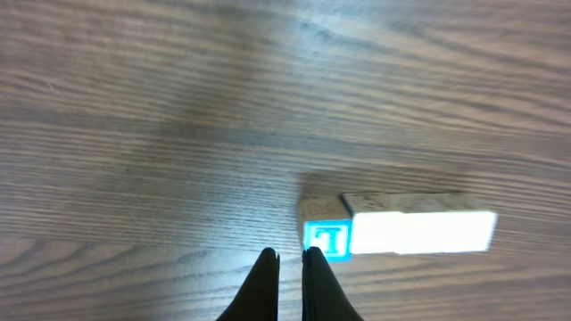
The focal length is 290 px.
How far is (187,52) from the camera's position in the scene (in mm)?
164

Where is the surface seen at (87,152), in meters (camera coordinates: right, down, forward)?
(-0.123, -0.006, 0.178)

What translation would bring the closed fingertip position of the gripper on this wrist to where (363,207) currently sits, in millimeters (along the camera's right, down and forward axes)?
(49, -5, 87)

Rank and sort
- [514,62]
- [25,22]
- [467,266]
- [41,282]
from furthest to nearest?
[467,266], [41,282], [514,62], [25,22]

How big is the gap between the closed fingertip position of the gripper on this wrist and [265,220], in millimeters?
110

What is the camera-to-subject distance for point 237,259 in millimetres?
212

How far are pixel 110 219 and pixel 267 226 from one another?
0.106 meters

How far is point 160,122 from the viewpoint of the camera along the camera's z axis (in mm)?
176

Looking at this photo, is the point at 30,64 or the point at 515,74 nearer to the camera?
the point at 30,64

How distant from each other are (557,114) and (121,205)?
299mm

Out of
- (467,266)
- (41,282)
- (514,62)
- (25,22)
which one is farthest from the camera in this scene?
(467,266)

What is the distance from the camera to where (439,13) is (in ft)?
0.551

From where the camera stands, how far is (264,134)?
0.183m

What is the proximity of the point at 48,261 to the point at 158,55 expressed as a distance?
0.165 metres

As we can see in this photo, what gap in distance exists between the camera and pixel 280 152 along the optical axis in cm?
18.8

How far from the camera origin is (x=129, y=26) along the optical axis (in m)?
0.158

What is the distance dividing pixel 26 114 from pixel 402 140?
0.759 feet

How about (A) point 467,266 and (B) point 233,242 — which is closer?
(B) point 233,242

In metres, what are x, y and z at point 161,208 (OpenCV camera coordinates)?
(-0.085, 0.032, 0.194)

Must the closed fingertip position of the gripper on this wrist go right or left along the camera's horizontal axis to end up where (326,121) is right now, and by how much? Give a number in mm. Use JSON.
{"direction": "right", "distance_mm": 26}

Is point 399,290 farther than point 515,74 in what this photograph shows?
Yes

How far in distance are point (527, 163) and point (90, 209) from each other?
1.000 ft

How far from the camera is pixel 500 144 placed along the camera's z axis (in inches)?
7.82

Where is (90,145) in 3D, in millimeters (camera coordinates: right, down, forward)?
(-121, -9, 177)

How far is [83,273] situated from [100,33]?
164mm

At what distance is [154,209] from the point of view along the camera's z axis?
0.195 meters

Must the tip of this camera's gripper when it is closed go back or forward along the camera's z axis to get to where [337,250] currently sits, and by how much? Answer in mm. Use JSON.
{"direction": "forward", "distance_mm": 84}
